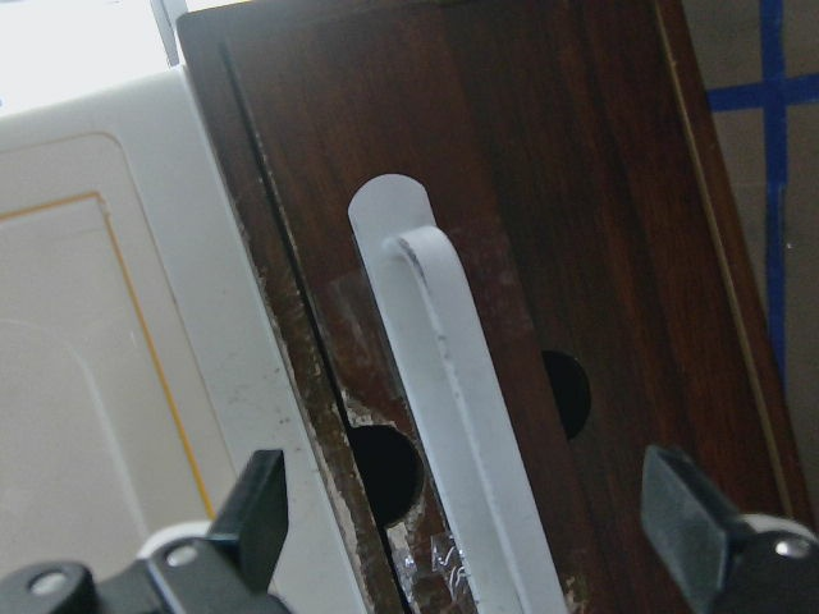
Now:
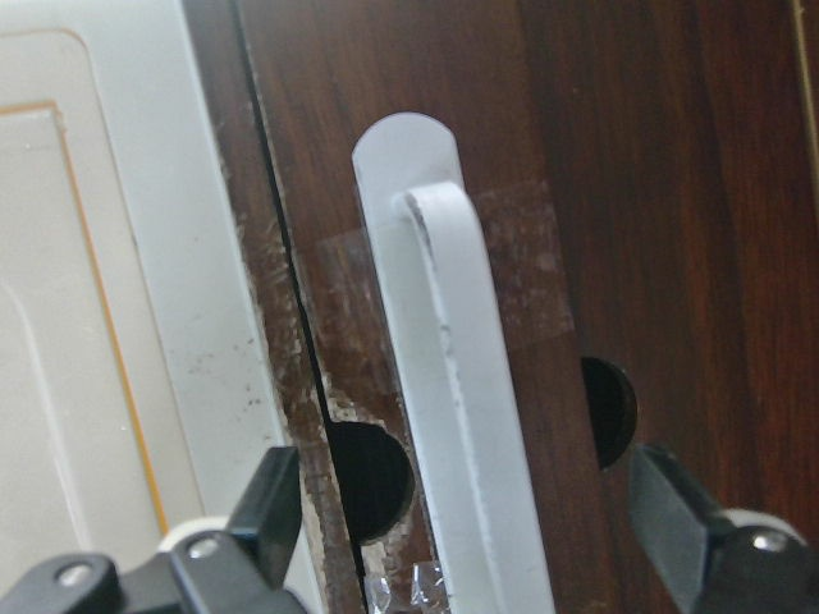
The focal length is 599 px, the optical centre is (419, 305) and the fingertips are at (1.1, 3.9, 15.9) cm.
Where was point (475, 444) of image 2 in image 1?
[474, 425]
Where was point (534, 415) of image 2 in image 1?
[511, 400]
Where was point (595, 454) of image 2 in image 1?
[562, 428]
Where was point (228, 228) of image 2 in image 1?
[251, 280]
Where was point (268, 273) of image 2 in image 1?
[287, 312]
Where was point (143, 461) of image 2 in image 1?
[196, 479]
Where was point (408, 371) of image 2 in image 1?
[410, 378]
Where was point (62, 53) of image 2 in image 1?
[100, 151]
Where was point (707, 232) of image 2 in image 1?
[625, 240]
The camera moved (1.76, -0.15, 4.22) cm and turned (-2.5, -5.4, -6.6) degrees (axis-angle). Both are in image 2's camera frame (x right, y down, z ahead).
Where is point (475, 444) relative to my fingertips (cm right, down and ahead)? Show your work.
Same point in image 1: (474, 425)
Lens distortion: small
Corrected for the turn = (474, 425) rotated by (2.5, 5.4, 6.6) degrees = (518, 408)
Disparity in x = 518 - 475 = 43 px
Pixels from centre = 518 - 419 = 99 px
Depth = (focal length · move right - pixels from centre · move ahead) / disparity = (599 · 1.76 - 99 · 4.22) / 43 = (1054.24 - 417.78) / 43 = 636.46 / 43 = 14.8 cm
Right of the camera = (x - centre x) · depth / focal length = (475 - 419) · 14.8 / 599 = 1.4 cm
Down from the camera = (y - centre y) · depth / focal length = (444 - 305) · 14.8 / 599 = 3.4 cm
From the fingertips = (right, down, depth) - fingertips = (1.4, 3.4, 14.8) - (1.1, 3.9, 15.9) = (0.3, -0.5, -1.1) cm
Is that point where the fingertips would close? yes
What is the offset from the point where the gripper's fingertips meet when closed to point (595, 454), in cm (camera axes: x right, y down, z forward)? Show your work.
Same point in image 1: (562, 428)
Lens distortion: small
Corrected for the turn = (562, 428) rotated by (2.5, 5.4, 6.6) degrees = (608, 423)
Disparity in y = 423 - 454 = -31 px
Pixels from centre = 423 - 305 = 118 px
Depth = (focal length · move down - pixels from centre · move ahead) / disparity = (599 · (-0.15) - 118 · 4.22) / (-31) = (-89.85 - 497.96) / (-31) = -587.81 / (-31) = 19.0 cm
Right of the camera = (x - centre x) · depth / focal length = (595 - 419) · 19.0 / 599 = 5.6 cm
Down from the camera = (y - centre y) · depth / focal length = (454 - 305) · 19.0 / 599 = 4.7 cm
From the fingertips = (right, down, depth) - fingertips = (5.6, 4.7, 19.0) - (1.1, 3.9, 15.9) = (4.5, 0.8, 3.1) cm
Is that point where the fingertips would close? no
